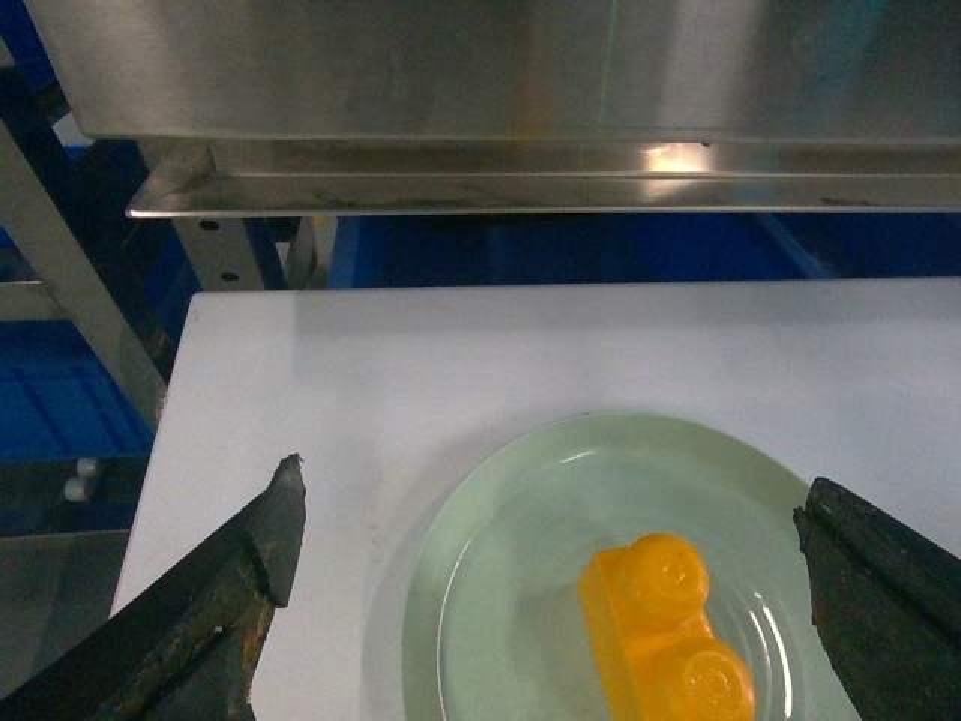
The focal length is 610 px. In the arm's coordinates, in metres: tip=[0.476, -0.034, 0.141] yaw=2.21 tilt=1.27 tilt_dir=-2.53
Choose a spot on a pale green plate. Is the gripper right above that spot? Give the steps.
Pale green plate: at (496, 631)
Going straight down, the gripper lands at: (499, 714)
Offset right in the picture: about 0.000 m
Offset up in the picture: about 0.026 m
Picture right, in the arm's axes = (cos(yaw), sin(yaw)) = (cos(2.21), sin(2.21)) = (-0.597, 0.803)
Picture up, in the arm's axes = (-sin(yaw), cos(yaw)) = (-0.803, -0.597)
Move = offset right * picture right + offset up * picture up = 0.000 * (-0.597, 0.803) + 0.026 * (-0.803, -0.597) = (-0.021, -0.016) m
New position = tip + move = (0.476, -0.034) + (-0.021, -0.016) = (0.455, -0.050) m
Length of the move = sqrt((-0.021)^2 + (-0.016)^2) = 0.026 m
Lined up (within 0.02 m)? 0.026 >= 0.02, so no
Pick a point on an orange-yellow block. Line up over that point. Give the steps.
Orange-yellow block: at (665, 669)
Going straight down, the gripper lands at: (499, 714)
Offset right in the picture: about 0.044 m
Offset up in the picture: about 0.000 m
Picture right, in the arm's axes = (cos(yaw), sin(yaw)) = (cos(2.21), sin(2.21)) = (-0.597, 0.803)
Picture up, in the arm's axes = (-sin(yaw), cos(yaw)) = (-0.803, -0.597)
Move = offset right * picture right + offset up * picture up = 0.044 * (-0.597, 0.803) + 0.000 * (-0.803, -0.597) = (-0.026, 0.035) m
New position = tip + move = (0.476, -0.034) + (-0.026, 0.035) = (0.450, 0.001) m
Length of the move = sqrt((-0.026)^2 + 0.035^2) = 0.044 m
Already lined up (within 0.02 m)? 0.044 >= 0.02, so no
